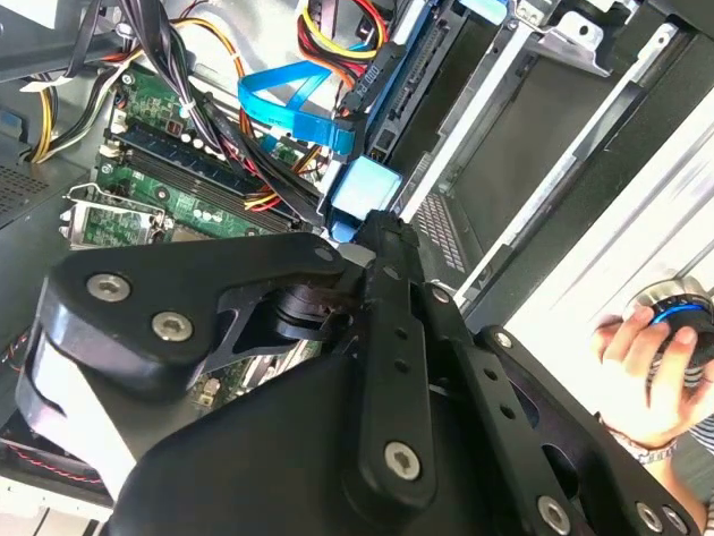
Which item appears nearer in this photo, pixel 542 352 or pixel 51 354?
pixel 51 354

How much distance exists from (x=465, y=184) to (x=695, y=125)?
0.180m

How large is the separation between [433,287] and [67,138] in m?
0.312

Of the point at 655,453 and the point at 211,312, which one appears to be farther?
the point at 655,453

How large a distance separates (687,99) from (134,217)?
358 millimetres

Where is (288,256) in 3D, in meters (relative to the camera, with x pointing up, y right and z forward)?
(0.003, -0.016, 0.104)

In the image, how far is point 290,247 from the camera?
107mm

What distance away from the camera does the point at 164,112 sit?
0.316 metres

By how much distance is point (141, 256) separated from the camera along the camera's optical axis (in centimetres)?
8.0

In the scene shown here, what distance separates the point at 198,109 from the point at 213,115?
0.011 metres

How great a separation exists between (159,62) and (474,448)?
245 mm

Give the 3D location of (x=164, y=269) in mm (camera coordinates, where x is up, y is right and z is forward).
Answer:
(0, -35, 81)

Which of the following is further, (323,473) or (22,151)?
(22,151)

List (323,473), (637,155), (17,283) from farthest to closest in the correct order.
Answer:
(17,283) > (637,155) > (323,473)

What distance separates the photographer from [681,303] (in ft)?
1.256

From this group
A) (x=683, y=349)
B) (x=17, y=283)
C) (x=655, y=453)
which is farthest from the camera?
(x=655, y=453)

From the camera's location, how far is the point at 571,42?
0.166 metres

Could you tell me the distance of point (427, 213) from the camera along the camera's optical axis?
29.6 cm

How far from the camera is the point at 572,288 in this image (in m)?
0.410

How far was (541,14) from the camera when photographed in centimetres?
16.4

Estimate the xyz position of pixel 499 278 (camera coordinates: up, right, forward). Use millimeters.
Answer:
(-5, 63, 199)

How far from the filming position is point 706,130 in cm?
33.5

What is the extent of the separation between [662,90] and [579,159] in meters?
0.034
